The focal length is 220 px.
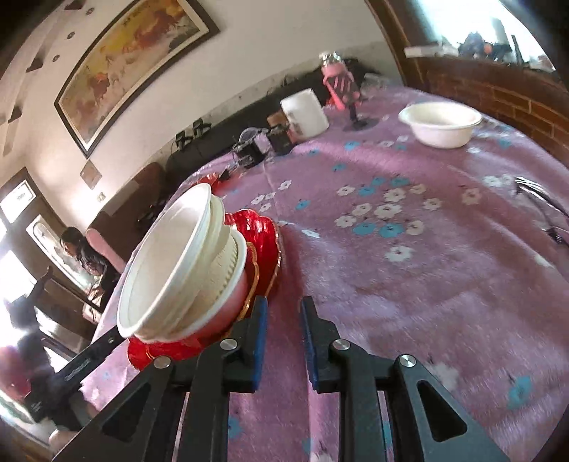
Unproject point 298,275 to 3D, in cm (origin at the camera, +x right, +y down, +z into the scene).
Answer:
(1.6, 2.8, 20.1)

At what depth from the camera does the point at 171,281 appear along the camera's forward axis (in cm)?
11.7

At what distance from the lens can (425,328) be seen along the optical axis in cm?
11.5

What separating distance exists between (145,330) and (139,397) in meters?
0.09

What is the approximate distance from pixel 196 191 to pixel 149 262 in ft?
0.32

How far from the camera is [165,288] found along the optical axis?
0.382 ft

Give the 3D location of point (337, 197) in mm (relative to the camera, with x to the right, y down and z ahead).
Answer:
(70, -59, 260)

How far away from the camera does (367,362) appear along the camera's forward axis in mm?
65

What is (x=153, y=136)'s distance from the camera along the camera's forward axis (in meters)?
1.58

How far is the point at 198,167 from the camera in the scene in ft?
5.19

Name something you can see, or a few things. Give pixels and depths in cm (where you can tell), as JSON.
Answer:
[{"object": "lone white bowl", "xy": [440, 122]}, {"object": "person", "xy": [91, 259]}, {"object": "pink bottle", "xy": [338, 83], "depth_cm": 35.1}, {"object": "fork", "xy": [540, 197]}, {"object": "white cup", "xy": [306, 113], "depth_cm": 42.4}]

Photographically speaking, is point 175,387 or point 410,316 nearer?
point 175,387

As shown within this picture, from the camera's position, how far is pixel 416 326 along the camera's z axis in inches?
4.72

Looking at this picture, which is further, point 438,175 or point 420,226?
point 438,175

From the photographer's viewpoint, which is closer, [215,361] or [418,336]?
[215,361]

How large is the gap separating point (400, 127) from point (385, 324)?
13.98 inches

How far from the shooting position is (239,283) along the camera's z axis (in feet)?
0.52

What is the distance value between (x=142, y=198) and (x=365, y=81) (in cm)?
176.2
